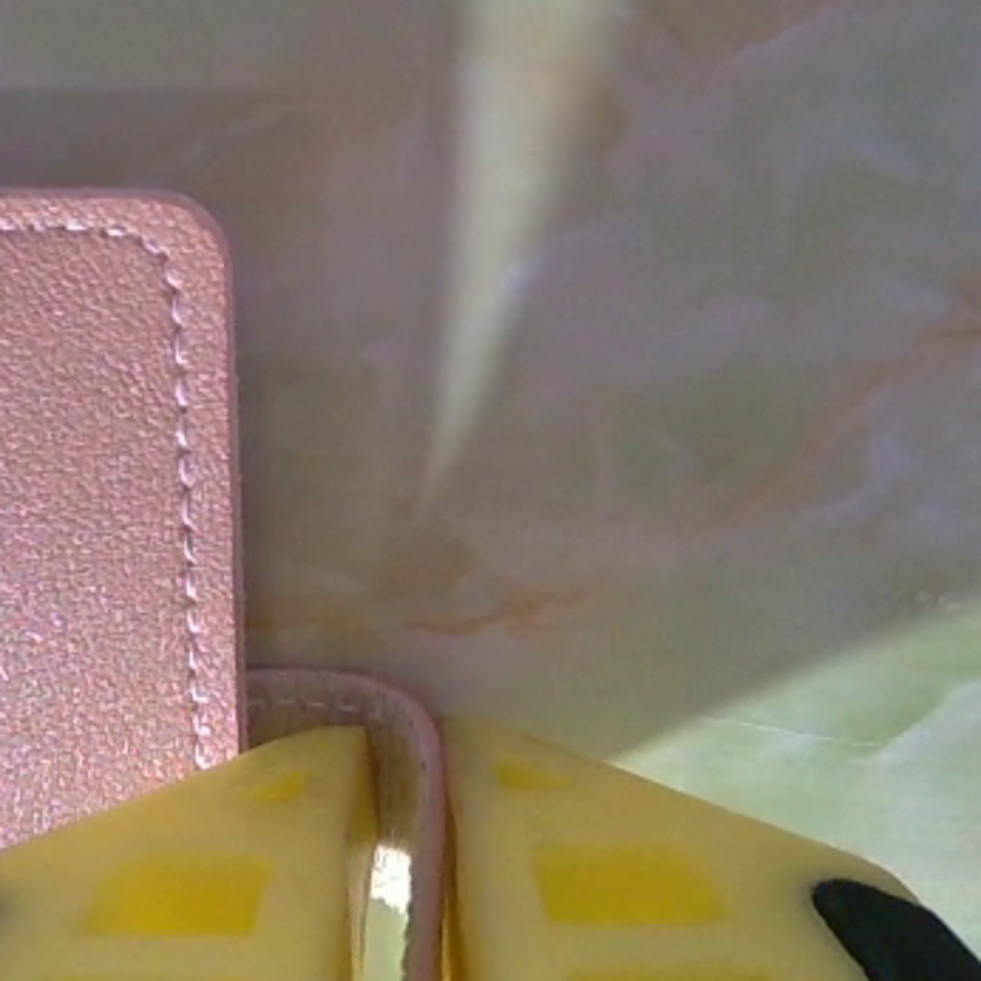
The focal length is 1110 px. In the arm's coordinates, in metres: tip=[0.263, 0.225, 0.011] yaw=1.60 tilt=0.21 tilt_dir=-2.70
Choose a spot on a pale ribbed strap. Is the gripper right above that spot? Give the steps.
Pale ribbed strap: pixel (290, 701)
Spot straight below the gripper: (397, 774)
Offset right in the image ≈ -0.009 m
Offset up in the image ≈ 0.008 m
Image right, in the arm's axes = (cos(yaw), sin(yaw)) = (cos(1.60), sin(1.60)) = (-0.029, 1.000)
Image up, in the arm's axes = (-sin(yaw), cos(yaw)) = (-1.000, -0.029)
Move = offset right × image right + offset up × image up = -0.009 × (-0.029, 1.000) + 0.008 × (-1.000, -0.029) = (-0.008, -0.009) m
Goal = tip + move = (0.263, 0.225) + (-0.008, -0.009) = (0.255, 0.216) m
Length of the move = √((-0.008)² + (-0.009)²) = 0.012 m
Lined up (within 0.02 m)? 0.012 < 0.02, so yes
